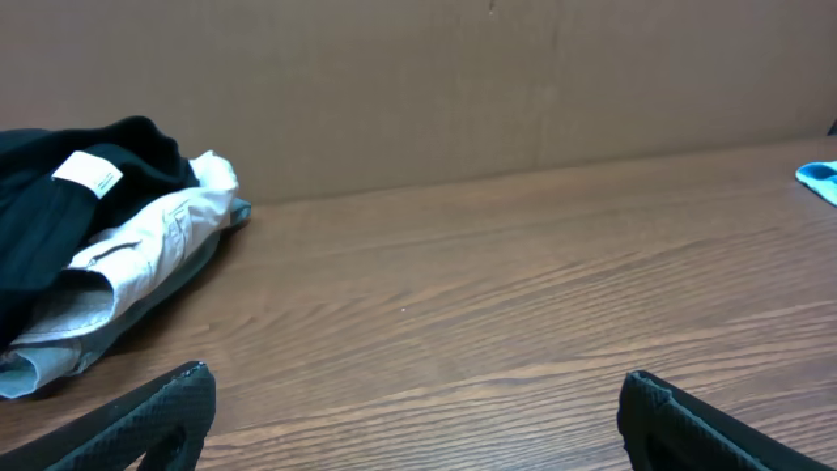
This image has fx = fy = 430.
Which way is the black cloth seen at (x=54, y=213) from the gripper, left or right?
Left, no doubt.
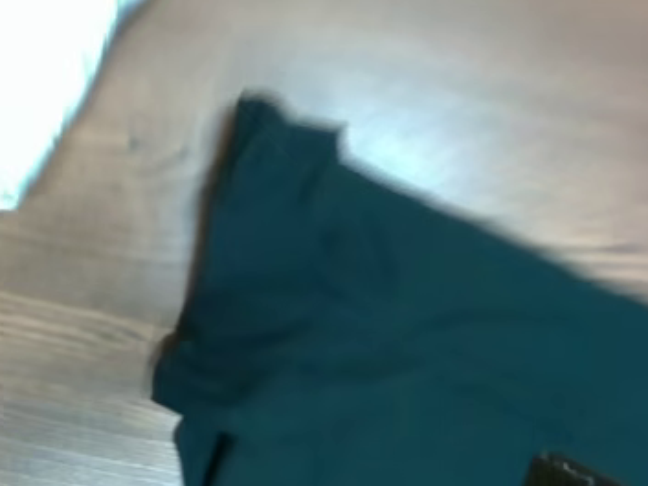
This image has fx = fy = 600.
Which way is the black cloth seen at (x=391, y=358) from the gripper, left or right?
Right, no doubt.
